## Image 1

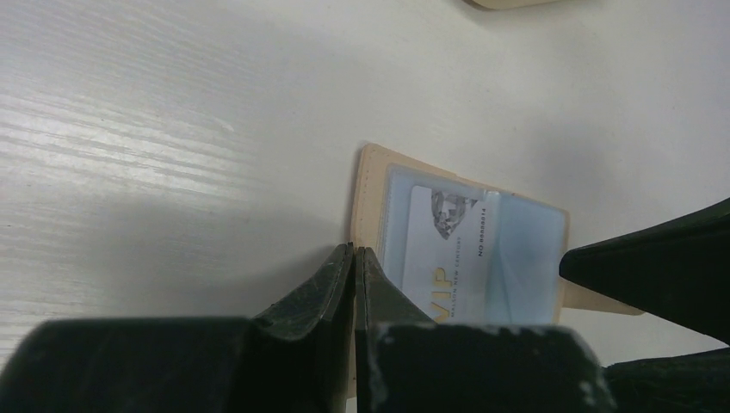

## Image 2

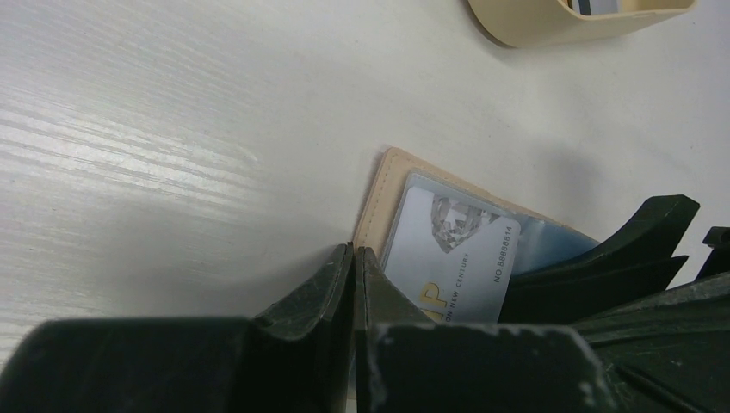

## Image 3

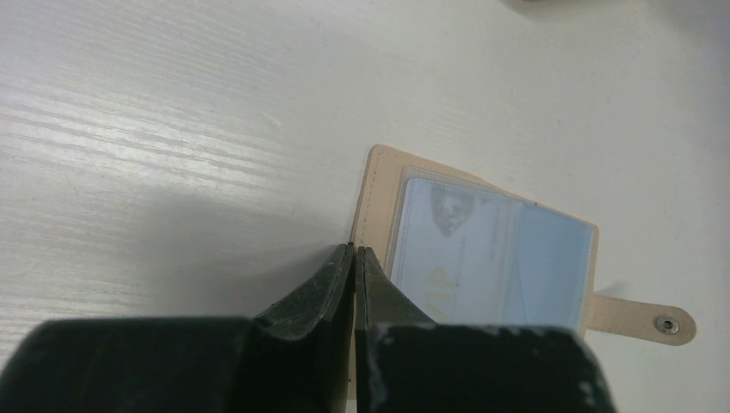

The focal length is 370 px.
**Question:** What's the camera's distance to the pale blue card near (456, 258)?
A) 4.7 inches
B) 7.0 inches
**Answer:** B) 7.0 inches

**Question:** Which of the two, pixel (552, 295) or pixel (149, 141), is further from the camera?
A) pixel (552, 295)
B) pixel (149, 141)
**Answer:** A) pixel (552, 295)

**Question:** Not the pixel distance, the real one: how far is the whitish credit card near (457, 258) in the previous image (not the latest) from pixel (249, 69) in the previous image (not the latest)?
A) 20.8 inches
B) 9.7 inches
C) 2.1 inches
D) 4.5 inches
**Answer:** D) 4.5 inches

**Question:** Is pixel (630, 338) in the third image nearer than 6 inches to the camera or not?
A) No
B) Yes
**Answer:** A) No

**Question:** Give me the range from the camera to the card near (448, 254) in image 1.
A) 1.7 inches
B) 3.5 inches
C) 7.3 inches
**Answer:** C) 7.3 inches

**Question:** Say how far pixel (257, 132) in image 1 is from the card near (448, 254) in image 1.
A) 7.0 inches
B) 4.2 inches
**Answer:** B) 4.2 inches

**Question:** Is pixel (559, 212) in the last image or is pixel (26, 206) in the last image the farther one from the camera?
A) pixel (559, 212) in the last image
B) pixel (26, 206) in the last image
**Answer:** A) pixel (559, 212) in the last image

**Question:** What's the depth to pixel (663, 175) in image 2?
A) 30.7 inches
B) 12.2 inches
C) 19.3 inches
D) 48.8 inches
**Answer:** B) 12.2 inches

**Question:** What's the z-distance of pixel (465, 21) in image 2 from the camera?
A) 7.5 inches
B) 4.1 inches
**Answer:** A) 7.5 inches

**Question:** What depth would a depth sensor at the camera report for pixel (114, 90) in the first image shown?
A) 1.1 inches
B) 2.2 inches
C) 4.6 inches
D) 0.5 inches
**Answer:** C) 4.6 inches

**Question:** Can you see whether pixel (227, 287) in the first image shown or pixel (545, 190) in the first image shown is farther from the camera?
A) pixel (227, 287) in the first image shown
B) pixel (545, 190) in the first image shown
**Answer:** B) pixel (545, 190) in the first image shown

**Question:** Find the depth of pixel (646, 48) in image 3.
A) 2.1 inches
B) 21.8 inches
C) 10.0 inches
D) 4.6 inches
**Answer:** C) 10.0 inches

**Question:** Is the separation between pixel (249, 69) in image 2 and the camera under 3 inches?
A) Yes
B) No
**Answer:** B) No

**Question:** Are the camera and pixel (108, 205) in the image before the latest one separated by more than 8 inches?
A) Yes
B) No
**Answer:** B) No

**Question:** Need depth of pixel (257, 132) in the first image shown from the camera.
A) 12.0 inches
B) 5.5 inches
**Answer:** B) 5.5 inches

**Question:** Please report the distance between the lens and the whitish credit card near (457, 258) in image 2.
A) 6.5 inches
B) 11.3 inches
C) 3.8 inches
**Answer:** A) 6.5 inches

